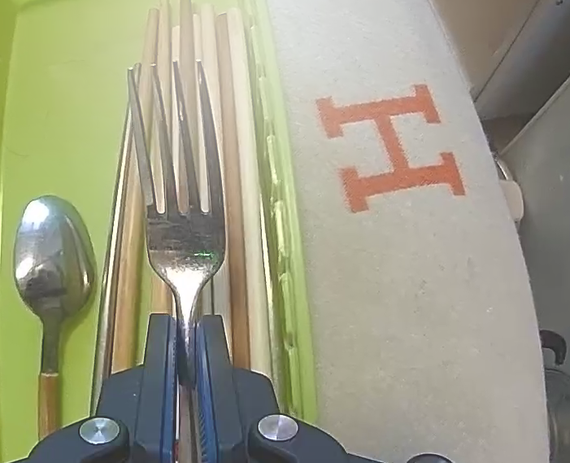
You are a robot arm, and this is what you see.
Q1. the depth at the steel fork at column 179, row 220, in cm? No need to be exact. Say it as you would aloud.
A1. Thirteen centimetres

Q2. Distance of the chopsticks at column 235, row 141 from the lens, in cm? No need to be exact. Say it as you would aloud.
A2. Seventeen centimetres

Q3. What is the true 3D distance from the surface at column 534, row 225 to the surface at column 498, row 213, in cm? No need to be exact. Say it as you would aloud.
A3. Fifty-nine centimetres

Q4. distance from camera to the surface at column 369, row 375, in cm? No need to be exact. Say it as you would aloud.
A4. Sixteen centimetres

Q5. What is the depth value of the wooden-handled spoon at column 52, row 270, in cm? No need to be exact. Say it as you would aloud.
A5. Fifteen centimetres

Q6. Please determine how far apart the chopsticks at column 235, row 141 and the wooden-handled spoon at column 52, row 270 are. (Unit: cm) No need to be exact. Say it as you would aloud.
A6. Seven centimetres

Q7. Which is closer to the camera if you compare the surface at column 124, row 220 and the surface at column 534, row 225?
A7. The surface at column 124, row 220

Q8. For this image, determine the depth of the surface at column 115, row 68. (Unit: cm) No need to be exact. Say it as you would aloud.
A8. Eighteen centimetres

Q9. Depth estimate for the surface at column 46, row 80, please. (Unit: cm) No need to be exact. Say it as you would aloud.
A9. Eighteen centimetres

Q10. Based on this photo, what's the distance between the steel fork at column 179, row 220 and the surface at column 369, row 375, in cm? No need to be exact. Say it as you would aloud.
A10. Eight centimetres

